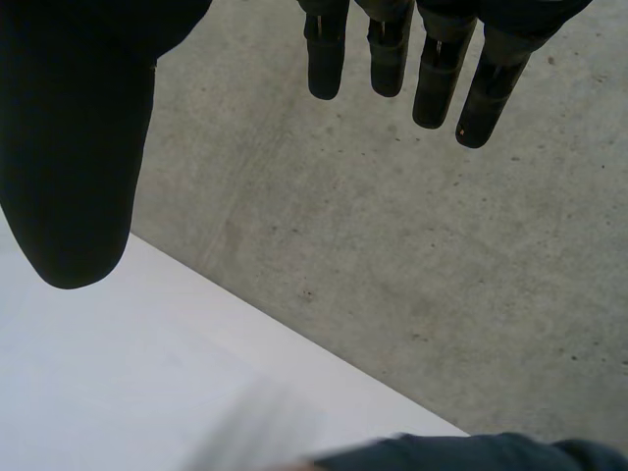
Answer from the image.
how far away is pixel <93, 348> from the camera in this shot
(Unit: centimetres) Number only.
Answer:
44.0
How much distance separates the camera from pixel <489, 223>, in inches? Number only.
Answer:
24.9
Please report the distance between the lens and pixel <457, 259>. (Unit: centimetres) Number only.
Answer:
65.1
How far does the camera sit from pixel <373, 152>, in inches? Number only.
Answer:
26.0
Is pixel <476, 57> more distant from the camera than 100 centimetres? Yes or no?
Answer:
No.
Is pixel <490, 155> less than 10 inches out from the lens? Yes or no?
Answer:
No.
